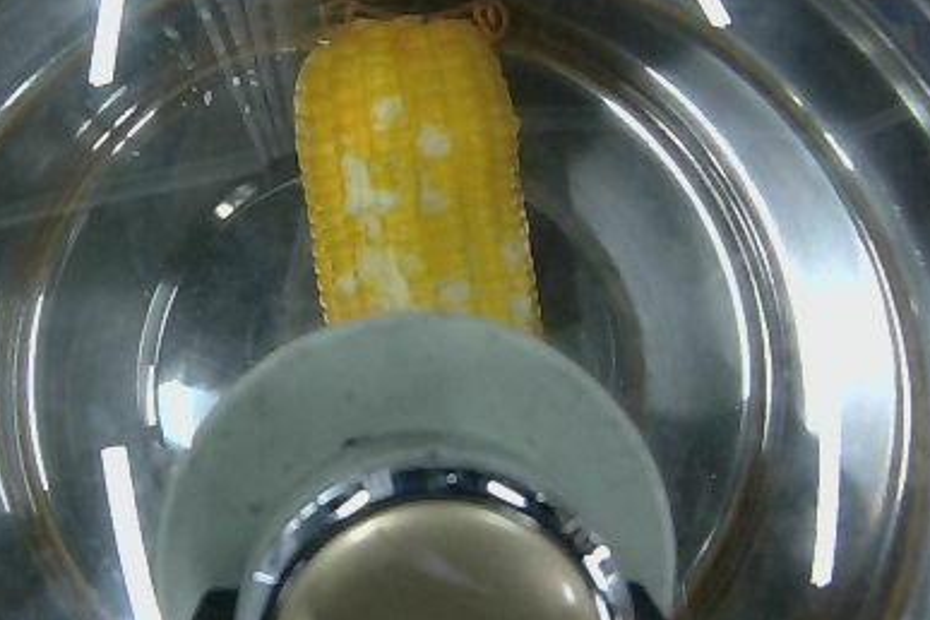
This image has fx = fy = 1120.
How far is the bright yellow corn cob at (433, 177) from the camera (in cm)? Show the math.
Actual size ≈ 4.8 cm
Edges: (305, 192), (518, 168)
Size in pixels = √((518 - 305)² + (192 - 168)²) = 214 px
Depth = focal length × actual size / size in pixels = 1120 × 4.8 / 214 = 25.1 cm
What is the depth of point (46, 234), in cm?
25.8
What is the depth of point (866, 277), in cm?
22.7
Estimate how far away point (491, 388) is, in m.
0.16
